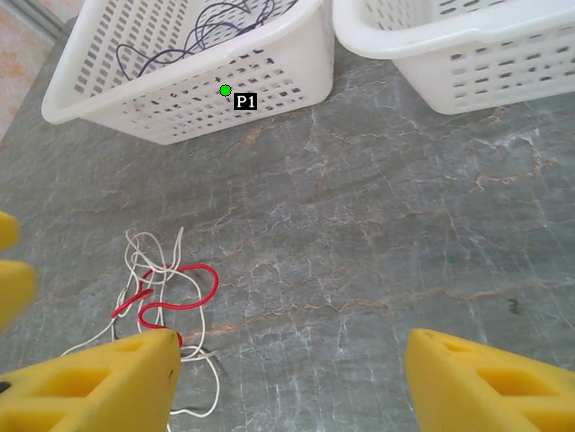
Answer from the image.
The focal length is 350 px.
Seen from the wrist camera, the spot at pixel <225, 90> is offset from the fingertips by 49 mm left.
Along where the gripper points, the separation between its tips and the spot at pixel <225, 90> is 204 mm.
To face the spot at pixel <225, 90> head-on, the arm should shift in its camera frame up.
